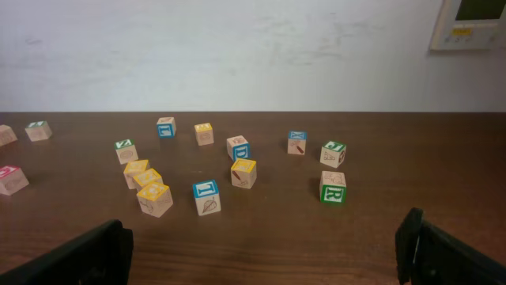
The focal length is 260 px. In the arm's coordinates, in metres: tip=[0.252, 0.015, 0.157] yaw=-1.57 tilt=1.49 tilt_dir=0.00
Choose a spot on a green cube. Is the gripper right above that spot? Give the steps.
Green cube: at (332, 188)
Spot straight below the gripper: below the image
Offset right in the image ≈ 0.101 m
Offset up in the image ≈ 0.201 m
Image right, in the arm's axes = (cos(yaw), sin(yaw)) = (cos(-1.57), sin(-1.57)) = (0.001, -1.000)
Image up, in the arm's axes = (-sin(yaw), cos(yaw)) = (1.000, 0.001)
Move = offset right * image right + offset up * image up = 0.101 * (0.001, -1.000) + 0.201 * (1.000, 0.001) = (0.201, -0.101) m
Goal = tip + move = (0.252, 0.015) + (0.201, -0.101) = (0.453, -0.086) m
Distance to move = sqrt(0.201^2 + (-0.101)^2) = 0.225 m
Lined up (within 0.02 m)? 0.225 >= 0.02, so no
